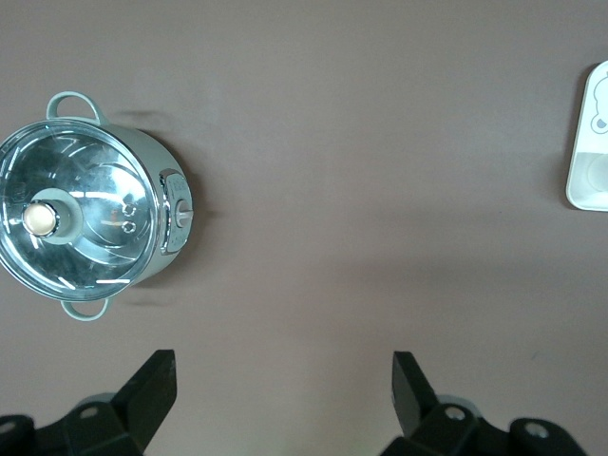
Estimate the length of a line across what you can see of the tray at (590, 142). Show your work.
Physical size ≈ 19.4 cm
Edges: (586, 80), (586, 210)
Apparent size = 210 − 80 = 130 px
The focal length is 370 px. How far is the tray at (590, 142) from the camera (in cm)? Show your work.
Distance from the camera = focal length × physical size / apparent size = 370 × 19.4 / 130 = 55.2 cm
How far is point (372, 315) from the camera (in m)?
0.625
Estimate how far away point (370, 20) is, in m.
0.550
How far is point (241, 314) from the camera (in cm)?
63.7
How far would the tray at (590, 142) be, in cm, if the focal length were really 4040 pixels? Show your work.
Distance from the camera = focal length × physical size / apparent size = 4040 × 19.4 / 130 = 602.9 cm
